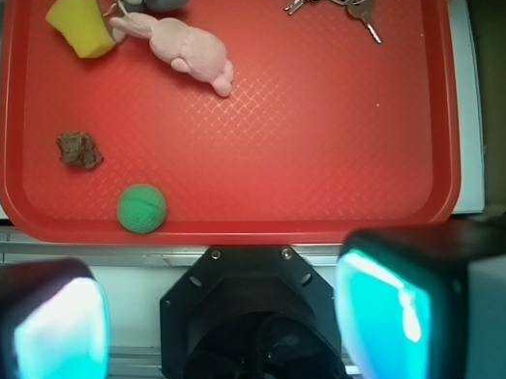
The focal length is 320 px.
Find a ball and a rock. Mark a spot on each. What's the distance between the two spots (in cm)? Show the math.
Ball: at (142, 208), depth ~ 24.5 cm
Rock: at (77, 150), depth ~ 24.5 cm
Gap across the image ~ 6.8 cm
Depth gap = 24.5 - 24.5 = 0.0 cm
Total distance = sqrt(gap across the image**2 + depth gap**2) = sqrt(6.8**2 + 0.0**2) = 6.8 cm
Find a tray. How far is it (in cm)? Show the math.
Location: (317, 122)
Edge pixels: (0, 86), (455, 86)
Size in pixels = 455 - 0 = 455 px
Physical size ~ 40.1 cm
Depth = focal length * physical size / size in pixels = 320 * 40.1 / 455 = 28.2 cm
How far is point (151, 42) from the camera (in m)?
0.248
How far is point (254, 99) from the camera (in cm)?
28.0
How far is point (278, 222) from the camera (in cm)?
27.3
